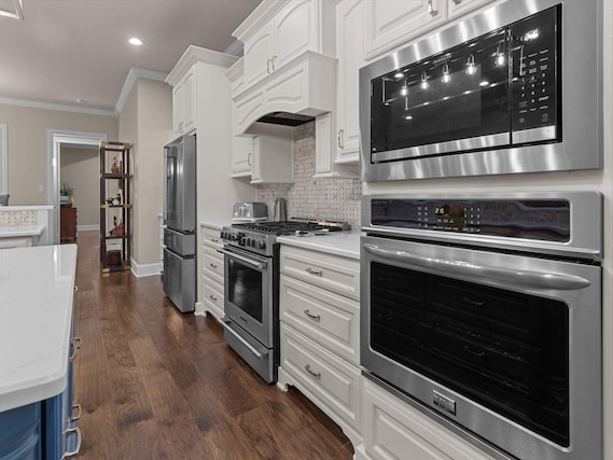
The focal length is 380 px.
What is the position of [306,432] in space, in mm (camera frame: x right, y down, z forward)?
(1, 973, 1805)

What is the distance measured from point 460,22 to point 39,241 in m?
3.36

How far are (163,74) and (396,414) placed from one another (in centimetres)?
541

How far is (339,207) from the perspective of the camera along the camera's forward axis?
2.76 meters

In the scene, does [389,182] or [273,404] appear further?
[273,404]

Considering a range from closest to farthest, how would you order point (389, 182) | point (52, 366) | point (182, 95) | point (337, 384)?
point (52, 366) → point (389, 182) → point (337, 384) → point (182, 95)

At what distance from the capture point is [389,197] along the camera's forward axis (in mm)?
1360

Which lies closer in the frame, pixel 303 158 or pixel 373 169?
pixel 373 169

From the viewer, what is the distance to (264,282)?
7.41 feet

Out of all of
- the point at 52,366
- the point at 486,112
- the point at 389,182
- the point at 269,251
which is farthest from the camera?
the point at 269,251

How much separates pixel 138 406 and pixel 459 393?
1.72 metres

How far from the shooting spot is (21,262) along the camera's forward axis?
1.48 m

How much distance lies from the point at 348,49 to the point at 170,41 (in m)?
2.99

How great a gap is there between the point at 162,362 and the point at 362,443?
5.32 feet

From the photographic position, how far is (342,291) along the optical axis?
170 cm

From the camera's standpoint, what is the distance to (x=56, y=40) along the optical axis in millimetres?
4315

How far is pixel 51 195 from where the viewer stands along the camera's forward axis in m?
7.28

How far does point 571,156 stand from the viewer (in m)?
0.84

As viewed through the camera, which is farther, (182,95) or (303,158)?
(182,95)

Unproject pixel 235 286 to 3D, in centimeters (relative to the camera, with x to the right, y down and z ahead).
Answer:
(-51, 40, 270)

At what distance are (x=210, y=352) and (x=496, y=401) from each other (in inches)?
85.5

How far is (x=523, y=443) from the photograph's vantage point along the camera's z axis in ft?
3.15

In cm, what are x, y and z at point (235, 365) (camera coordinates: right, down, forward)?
(-48, 91, 254)
